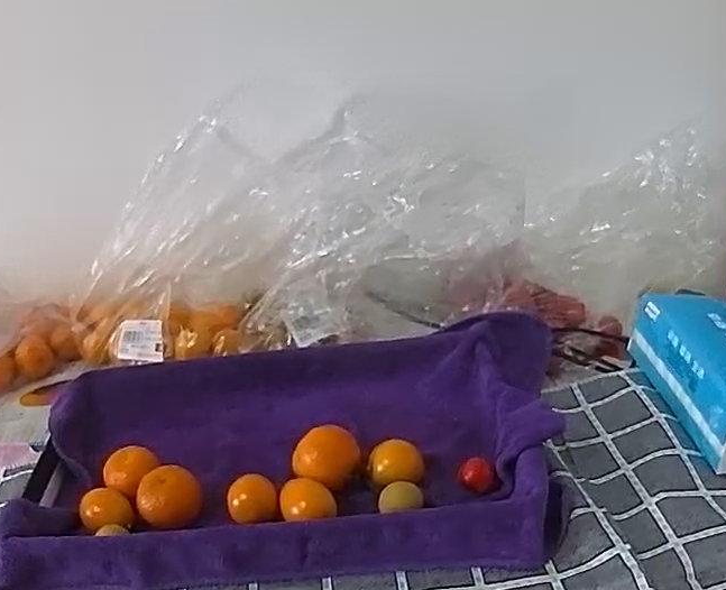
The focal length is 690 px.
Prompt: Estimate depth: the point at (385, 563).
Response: The point at (385, 563) sits about 0.363 meters away.

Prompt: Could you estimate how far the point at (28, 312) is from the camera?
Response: 0.605 meters, roughly.

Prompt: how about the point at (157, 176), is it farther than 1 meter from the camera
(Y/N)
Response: N

